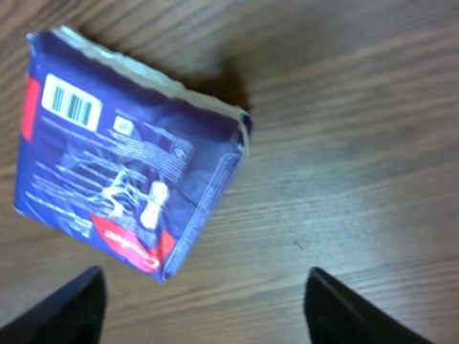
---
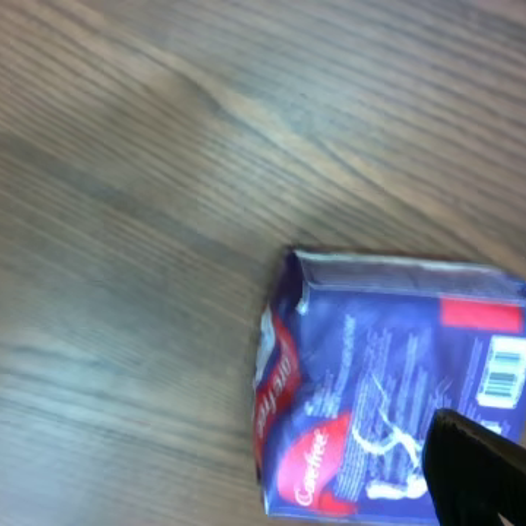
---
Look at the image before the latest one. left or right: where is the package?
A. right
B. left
B
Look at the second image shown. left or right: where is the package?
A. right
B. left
A
